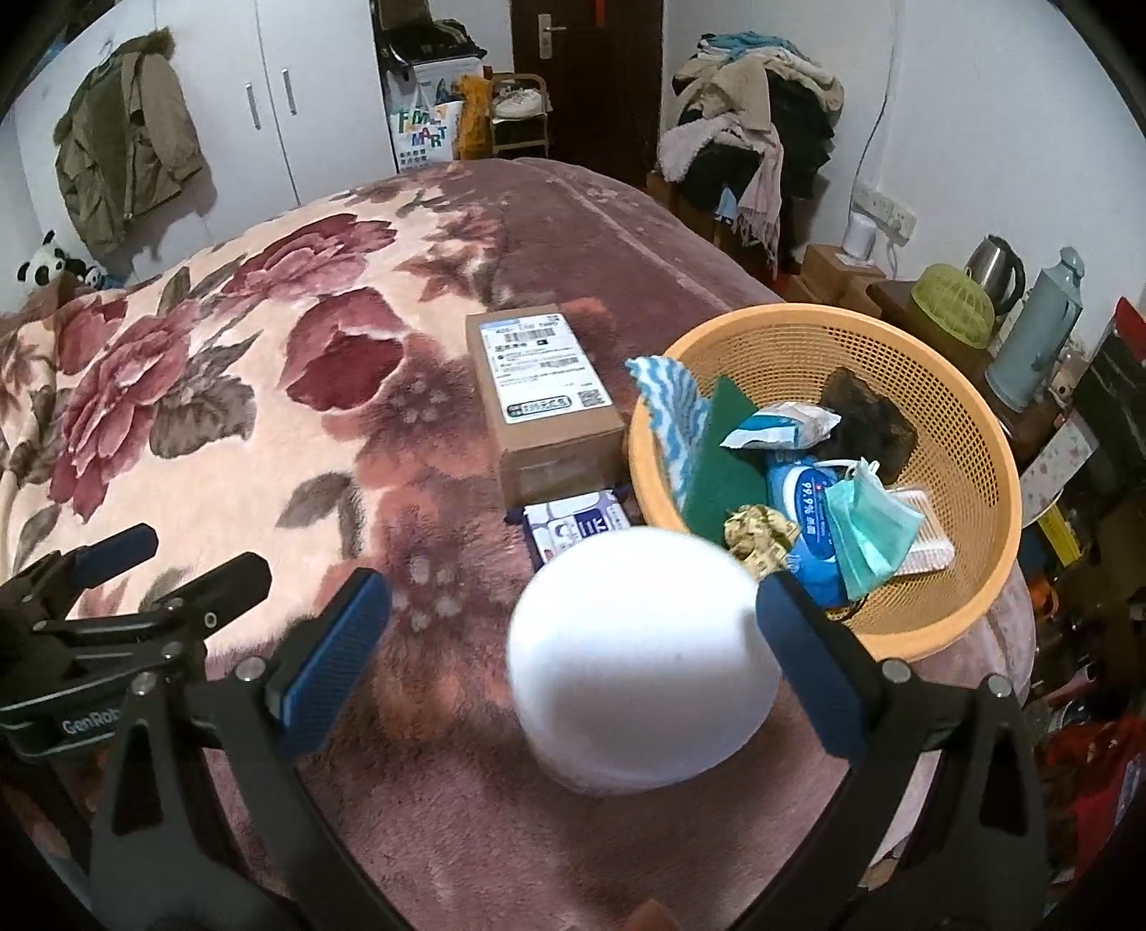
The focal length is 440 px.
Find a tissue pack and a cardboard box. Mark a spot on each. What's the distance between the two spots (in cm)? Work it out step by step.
Tissue pack: pixel (573, 526), depth ~ 29.9 cm
Cardboard box: pixel (548, 401), depth ~ 30.3 cm
Offset across the image ~ 8.8 cm
Depth offset = 30.3 - 29.9 = 0.4 cm
Distance = sqrt(offset across the image**2 + depth offset**2) = sqrt(8.8**2 + 0.4**2) = 8.8 cm
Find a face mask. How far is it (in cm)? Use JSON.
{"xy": [870, 526], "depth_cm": 20.6}
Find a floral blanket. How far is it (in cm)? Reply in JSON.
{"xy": [215, 401], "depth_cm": 42.8}
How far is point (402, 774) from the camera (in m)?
0.203
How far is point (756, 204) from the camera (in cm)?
117.7
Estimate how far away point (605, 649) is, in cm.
13.2
